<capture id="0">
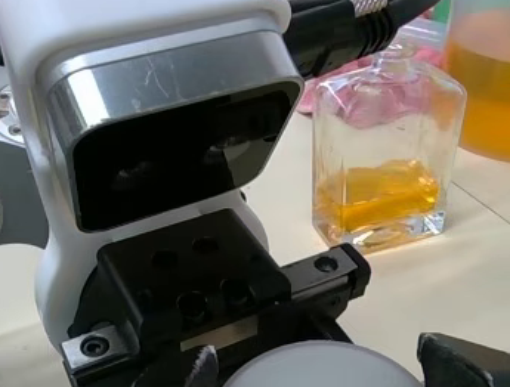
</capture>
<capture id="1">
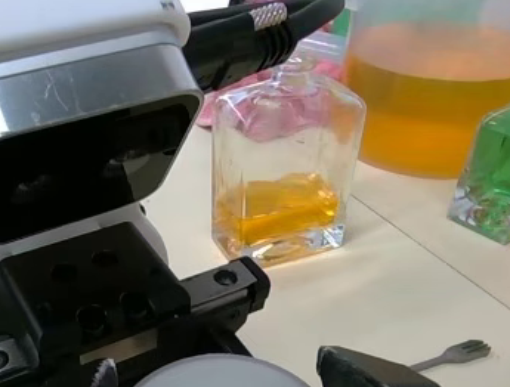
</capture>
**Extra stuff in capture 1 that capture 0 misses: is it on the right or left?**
right

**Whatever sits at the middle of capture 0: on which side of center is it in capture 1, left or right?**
left

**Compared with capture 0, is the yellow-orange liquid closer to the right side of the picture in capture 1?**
no

